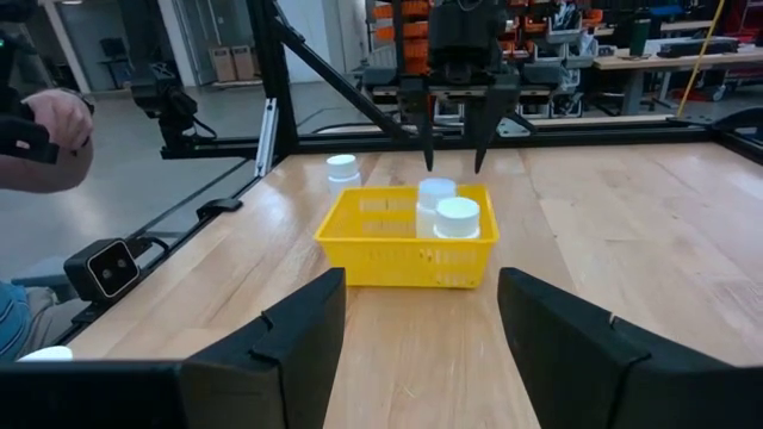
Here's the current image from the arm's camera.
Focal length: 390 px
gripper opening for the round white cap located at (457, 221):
3.4 cm
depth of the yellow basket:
32.7 cm
